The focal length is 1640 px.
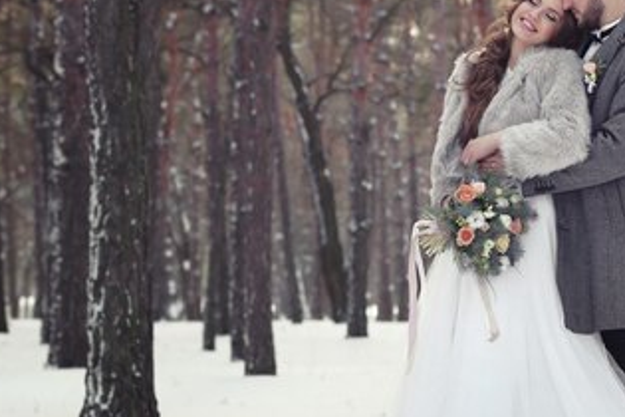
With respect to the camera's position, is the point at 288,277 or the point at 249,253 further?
the point at 288,277

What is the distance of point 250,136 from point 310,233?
50843mm

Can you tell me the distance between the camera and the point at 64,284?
18.5 m

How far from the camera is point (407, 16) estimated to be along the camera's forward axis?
40.1 metres

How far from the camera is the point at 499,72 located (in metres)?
6.79

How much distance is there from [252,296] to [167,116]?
16.1m

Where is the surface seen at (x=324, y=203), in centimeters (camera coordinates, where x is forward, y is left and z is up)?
(2871, -21, 9)

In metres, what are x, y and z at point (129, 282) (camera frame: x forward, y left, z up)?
(11.14, 1.24, -0.51)

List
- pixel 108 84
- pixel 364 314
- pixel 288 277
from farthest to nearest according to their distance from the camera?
pixel 288 277
pixel 364 314
pixel 108 84

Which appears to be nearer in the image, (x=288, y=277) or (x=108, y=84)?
(x=108, y=84)

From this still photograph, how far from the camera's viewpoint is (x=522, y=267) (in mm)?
6545

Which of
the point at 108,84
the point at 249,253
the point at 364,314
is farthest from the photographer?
the point at 364,314

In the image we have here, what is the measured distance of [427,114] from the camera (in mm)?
40741

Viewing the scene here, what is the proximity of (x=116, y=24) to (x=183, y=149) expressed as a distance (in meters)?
50.4

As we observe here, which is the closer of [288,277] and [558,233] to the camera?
[558,233]

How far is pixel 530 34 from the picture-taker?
665cm

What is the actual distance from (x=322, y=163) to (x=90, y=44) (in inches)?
702

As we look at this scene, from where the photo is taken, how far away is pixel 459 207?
259 inches

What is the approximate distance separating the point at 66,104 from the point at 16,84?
19491mm

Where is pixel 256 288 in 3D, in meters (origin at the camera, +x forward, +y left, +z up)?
(17.95, 0.61, -0.88)

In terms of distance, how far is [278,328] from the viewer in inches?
1278

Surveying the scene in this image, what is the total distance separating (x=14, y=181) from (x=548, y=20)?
52.2 m

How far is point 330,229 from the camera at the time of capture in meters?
28.8
